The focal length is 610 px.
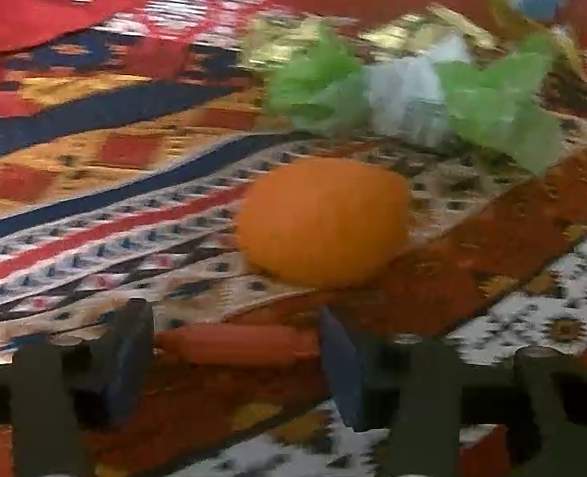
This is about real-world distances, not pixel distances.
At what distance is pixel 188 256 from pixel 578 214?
0.489ft

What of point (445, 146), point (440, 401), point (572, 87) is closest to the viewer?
point (440, 401)

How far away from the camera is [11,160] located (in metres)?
0.22

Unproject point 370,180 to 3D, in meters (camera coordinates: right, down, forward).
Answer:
(0.024, -0.018, 0.186)

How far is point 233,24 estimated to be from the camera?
0.30 m

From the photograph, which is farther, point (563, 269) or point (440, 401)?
point (563, 269)

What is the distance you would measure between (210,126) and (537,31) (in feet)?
0.58

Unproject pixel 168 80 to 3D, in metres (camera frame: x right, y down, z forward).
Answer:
(-0.057, -0.073, 0.271)

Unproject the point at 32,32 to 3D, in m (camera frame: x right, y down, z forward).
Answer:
(-0.131, -0.102, 0.273)

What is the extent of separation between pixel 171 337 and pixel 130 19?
19.6 centimetres

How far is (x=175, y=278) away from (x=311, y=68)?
0.319 feet

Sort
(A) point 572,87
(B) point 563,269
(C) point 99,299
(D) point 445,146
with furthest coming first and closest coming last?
(A) point 572,87, (D) point 445,146, (B) point 563,269, (C) point 99,299

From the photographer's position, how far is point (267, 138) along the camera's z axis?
0.794 ft

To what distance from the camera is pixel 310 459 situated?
0.489ft

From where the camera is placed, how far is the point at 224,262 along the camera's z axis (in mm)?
195

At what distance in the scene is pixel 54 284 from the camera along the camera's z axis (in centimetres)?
18.2

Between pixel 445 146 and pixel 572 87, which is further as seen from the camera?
pixel 572 87

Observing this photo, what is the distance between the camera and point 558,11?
353 millimetres

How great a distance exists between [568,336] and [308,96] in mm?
130

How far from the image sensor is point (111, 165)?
225 millimetres

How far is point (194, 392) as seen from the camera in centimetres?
16.1

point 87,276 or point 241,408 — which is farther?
point 87,276

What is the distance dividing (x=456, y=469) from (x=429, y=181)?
0.565 ft
